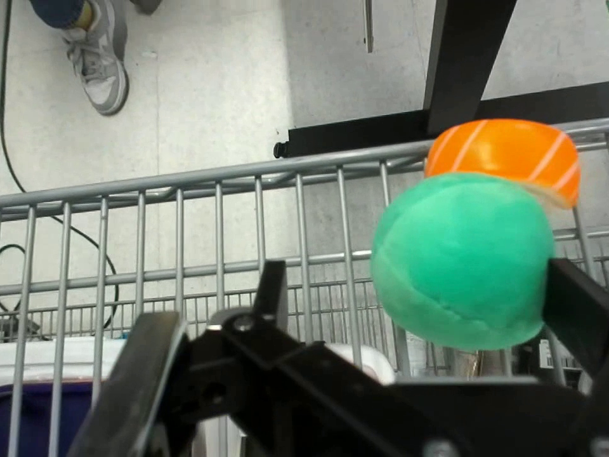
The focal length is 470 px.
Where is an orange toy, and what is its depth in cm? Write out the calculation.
Pixel: (506, 155)
Opposite edges: (436, 139), (580, 172)
Size in pixels = sqrt((580 - 436)**2 + (172 - 139)**2) = 148 px
Physical size ~ 5.8 cm
Depth = focal length * physical size / size in pixels = 470 * 5.8 / 148 = 18.4 cm
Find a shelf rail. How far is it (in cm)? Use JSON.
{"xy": [193, 183], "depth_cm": 22.1}
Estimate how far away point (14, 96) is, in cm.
116.1
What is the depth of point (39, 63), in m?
1.173
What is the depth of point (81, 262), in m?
1.058
